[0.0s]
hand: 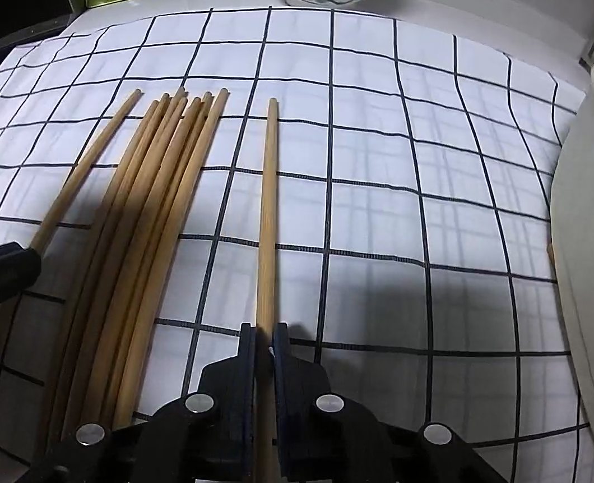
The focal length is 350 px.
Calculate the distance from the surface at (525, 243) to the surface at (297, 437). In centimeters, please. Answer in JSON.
{"result_cm": 15.8}
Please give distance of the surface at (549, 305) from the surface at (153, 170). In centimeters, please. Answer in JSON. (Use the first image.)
{"result_cm": 21.6}
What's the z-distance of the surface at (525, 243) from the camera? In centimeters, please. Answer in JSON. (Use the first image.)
{"result_cm": 15.8}
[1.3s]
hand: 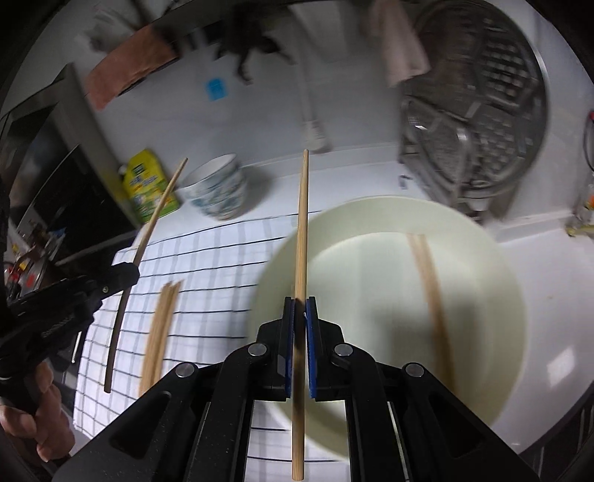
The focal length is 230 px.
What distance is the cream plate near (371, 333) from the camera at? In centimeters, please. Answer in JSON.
{"result_cm": 22.5}
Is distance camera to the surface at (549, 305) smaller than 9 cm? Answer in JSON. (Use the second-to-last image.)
{"result": false}
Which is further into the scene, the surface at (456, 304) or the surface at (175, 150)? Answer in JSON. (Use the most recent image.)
{"result": "surface at (175, 150)"}
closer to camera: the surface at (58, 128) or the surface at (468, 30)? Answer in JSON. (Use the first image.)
{"result": "surface at (58, 128)"}
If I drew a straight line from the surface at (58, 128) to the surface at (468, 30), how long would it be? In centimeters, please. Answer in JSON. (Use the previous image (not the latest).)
{"result_cm": 39.5}
